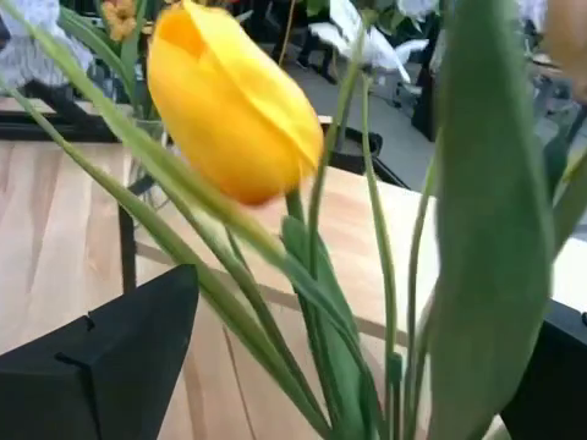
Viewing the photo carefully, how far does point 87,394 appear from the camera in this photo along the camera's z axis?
0.06 meters

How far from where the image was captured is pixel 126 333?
0.230 ft

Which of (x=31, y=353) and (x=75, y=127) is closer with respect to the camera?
(x=31, y=353)

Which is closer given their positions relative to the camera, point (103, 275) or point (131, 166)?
point (103, 275)

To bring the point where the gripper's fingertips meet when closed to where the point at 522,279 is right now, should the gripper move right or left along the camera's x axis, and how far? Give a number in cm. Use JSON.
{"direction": "right", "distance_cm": 2.2}

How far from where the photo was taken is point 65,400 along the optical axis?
0.180ft

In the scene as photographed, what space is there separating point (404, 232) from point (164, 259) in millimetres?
188

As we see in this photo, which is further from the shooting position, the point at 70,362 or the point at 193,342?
the point at 193,342

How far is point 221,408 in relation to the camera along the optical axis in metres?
0.33

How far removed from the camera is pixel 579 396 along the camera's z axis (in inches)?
2.56

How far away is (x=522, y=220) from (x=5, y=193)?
0.60 meters

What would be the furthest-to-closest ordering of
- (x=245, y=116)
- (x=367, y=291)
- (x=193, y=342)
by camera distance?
1. (x=193, y=342)
2. (x=367, y=291)
3. (x=245, y=116)

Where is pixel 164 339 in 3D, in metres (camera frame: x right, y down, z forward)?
(-0.028, 0.025, 0.085)

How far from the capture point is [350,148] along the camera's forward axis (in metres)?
0.60

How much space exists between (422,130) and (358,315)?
3709mm

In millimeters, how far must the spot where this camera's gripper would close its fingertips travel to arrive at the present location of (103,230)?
443

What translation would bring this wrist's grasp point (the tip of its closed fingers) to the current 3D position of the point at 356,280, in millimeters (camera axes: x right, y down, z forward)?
(31, 23, 161)

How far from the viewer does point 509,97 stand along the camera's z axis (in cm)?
5.0

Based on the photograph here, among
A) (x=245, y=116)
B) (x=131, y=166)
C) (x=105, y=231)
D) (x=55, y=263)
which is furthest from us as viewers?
(x=131, y=166)

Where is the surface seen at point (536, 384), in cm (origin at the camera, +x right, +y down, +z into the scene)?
(4.5, 3.1, 7.4)

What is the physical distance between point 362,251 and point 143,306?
0.23 metres

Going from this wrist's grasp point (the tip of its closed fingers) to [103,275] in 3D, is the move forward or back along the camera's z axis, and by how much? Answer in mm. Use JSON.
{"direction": "forward", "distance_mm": 313}

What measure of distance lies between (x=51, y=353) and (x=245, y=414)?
0.30 metres

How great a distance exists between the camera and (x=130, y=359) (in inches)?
2.82

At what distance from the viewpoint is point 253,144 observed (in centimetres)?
9.8

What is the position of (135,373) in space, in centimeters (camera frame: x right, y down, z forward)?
(-2.9, 2.8, 7.3)

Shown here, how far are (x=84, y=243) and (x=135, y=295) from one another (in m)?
0.42
